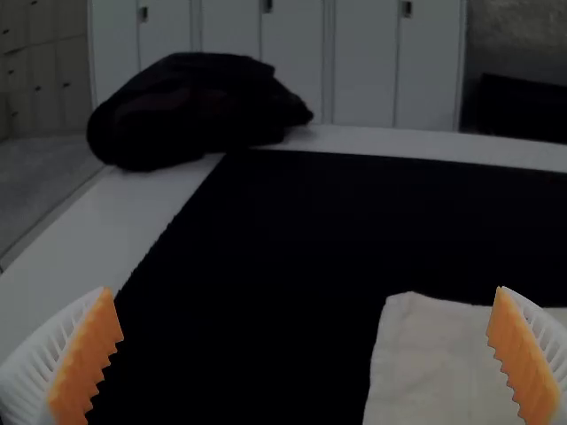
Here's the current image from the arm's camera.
Seen from the camera, the spot at pixel (486, 409) lies at a depth of 0.33 m.
The depth of the spot at pixel (38, 40) is 3.41 m.
The spot at pixel (13, 214) is at a depth of 2.32 m.
From the viewpoint of this photo, the spot at pixel (544, 72) is 3.55 m away.
The camera is separated from the spot at pixel (225, 38) by 3.29 m.
